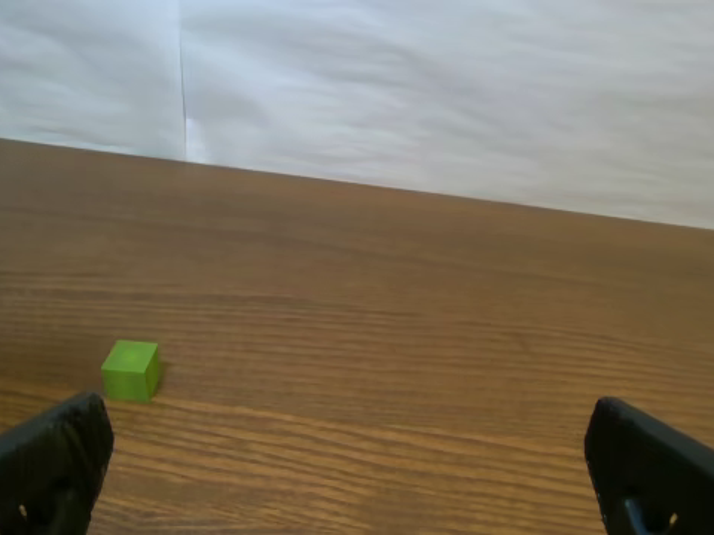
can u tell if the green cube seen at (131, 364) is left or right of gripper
left
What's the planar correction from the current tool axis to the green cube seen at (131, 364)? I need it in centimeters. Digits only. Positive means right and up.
-13.7, -12.0
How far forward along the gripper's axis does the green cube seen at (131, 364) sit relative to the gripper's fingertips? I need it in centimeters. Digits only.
16.3
